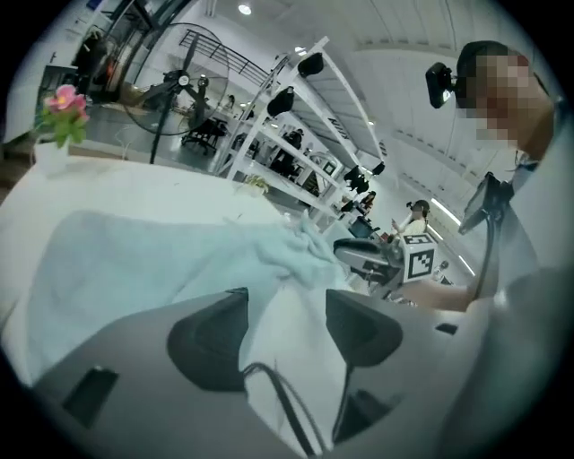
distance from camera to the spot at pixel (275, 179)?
Depth: 1.47 meters.
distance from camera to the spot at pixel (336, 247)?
Depth: 0.26 meters.
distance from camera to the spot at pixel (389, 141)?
Depth: 2.41 meters.
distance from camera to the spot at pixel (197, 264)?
Depth: 0.17 meters.
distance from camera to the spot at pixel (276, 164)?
Depth: 2.71 meters.
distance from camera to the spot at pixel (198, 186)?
Depth: 0.33 meters.
